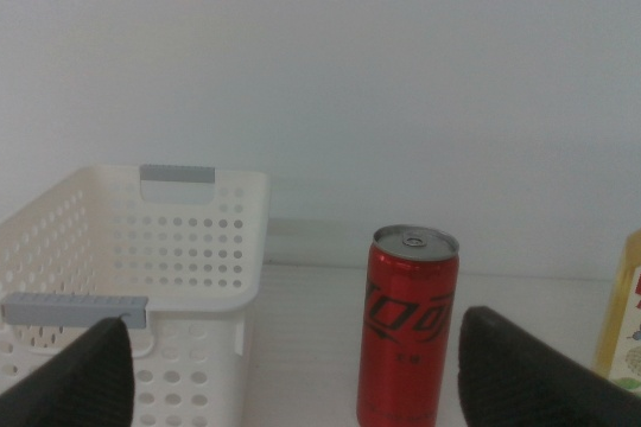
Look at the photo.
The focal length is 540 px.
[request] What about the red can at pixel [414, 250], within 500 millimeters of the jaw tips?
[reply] yes
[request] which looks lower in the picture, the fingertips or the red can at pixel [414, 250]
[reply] In the picture, the fingertips appear lower than the red can at pixel [414, 250].
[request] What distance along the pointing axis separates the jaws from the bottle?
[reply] Around 224 millimeters to go.
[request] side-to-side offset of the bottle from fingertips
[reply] Something like 249 millimeters to the right.
